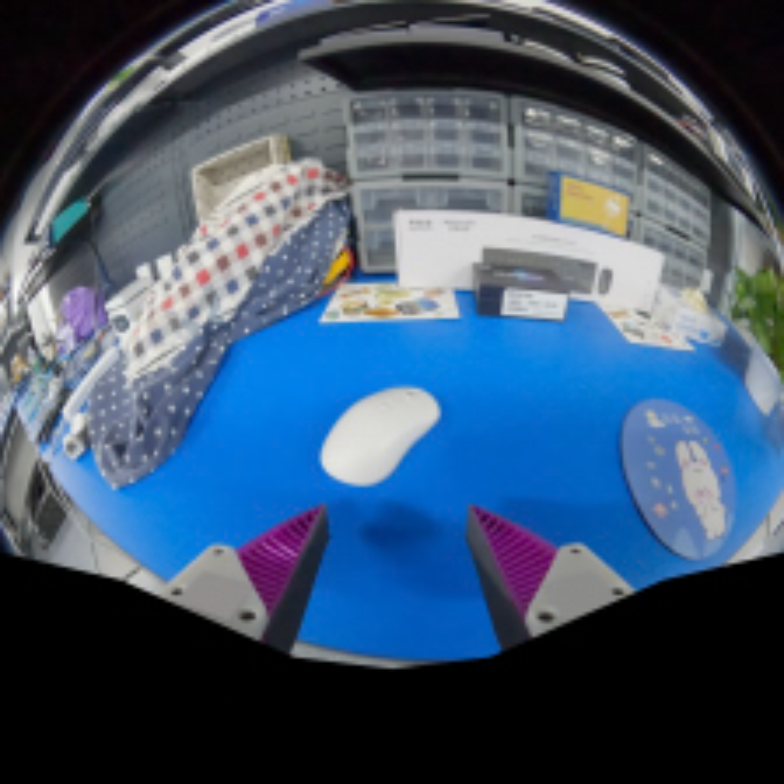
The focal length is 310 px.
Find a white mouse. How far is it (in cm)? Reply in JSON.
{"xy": [372, 439], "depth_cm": 24.2}
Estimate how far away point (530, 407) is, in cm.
29.1
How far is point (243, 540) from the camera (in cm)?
20.2
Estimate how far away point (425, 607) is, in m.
0.16
